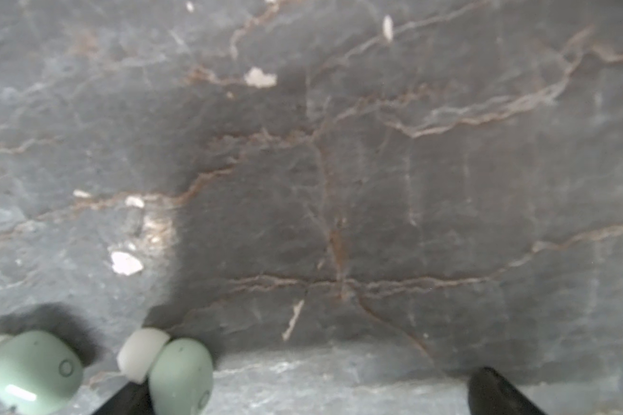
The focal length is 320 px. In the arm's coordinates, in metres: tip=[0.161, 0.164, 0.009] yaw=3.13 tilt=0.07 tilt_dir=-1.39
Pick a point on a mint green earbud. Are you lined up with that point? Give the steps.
Mint green earbud: pixel (27, 367)
Where the gripper would land: (318, 374)
Error right in the image ≈ -0.072 m
Error up in the image ≈ 0.016 m
Image right, in the arm's axes = (cos(yaw), sin(yaw)) = (cos(3.13), sin(3.13)) = (-1.000, 0.012)
Image up, in the arm's axes = (-sin(yaw), cos(yaw)) = (-0.012, -1.000)
Move = error right · image right + error up · image up = -0.072 · (-1.000, 0.012) + 0.016 · (-0.012, -1.000) = (0.072, -0.017) m
Target = tip + move = (0.161, 0.164) + (0.072, -0.017) = (0.233, 0.147) m
Distance to move = √(0.072² + (-0.017)²) = 0.074 m
Lined up (within 0.02 m)? 0.074 ≥ 0.02, so no
